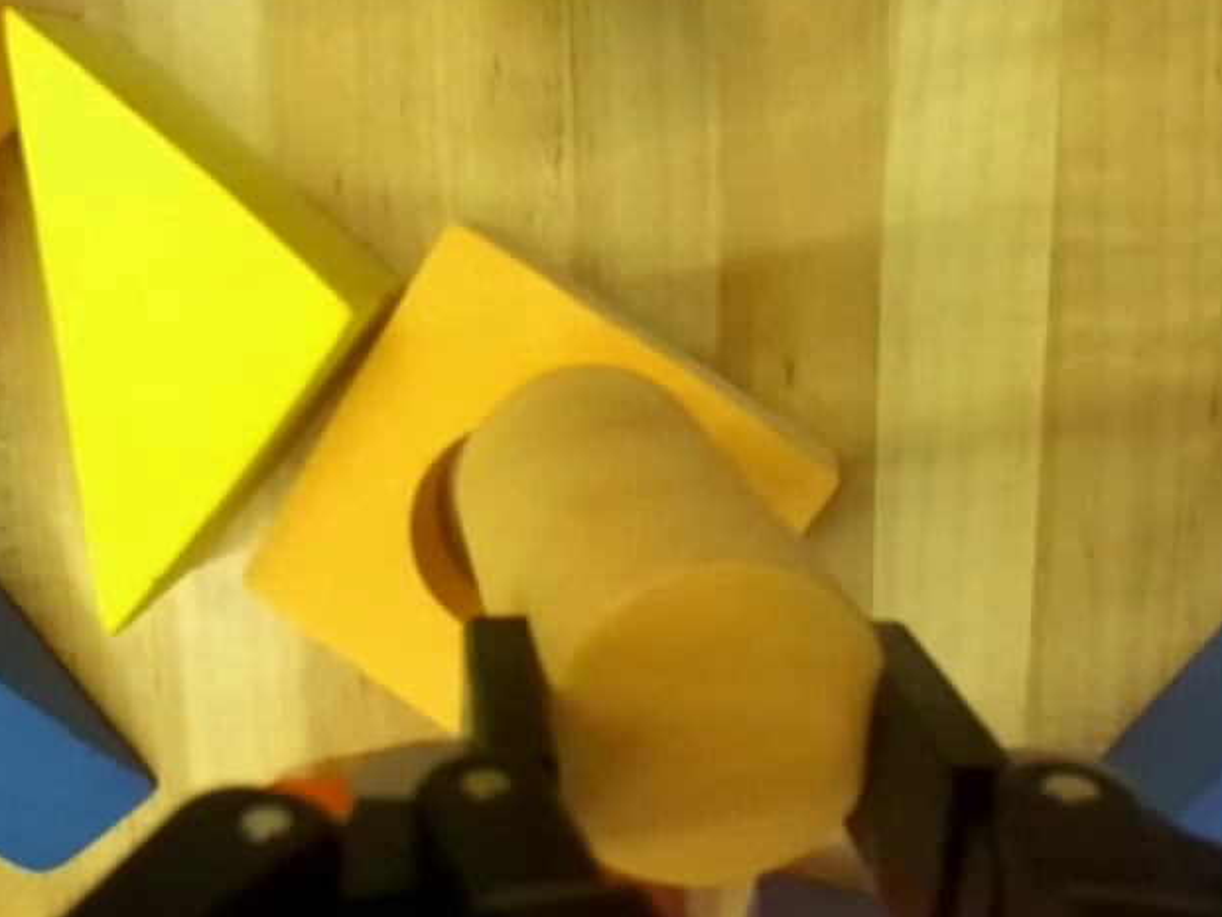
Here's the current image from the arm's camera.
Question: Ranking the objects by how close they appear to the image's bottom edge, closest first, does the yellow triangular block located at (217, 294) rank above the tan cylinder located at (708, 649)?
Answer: no

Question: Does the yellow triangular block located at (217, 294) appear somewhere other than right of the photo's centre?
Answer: yes

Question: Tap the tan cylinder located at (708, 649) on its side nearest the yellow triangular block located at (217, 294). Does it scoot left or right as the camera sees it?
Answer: right

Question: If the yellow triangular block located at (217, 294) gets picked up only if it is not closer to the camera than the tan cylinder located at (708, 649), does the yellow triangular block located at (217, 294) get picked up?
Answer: yes

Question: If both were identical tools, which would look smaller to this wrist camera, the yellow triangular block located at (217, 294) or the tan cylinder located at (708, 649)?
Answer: the yellow triangular block

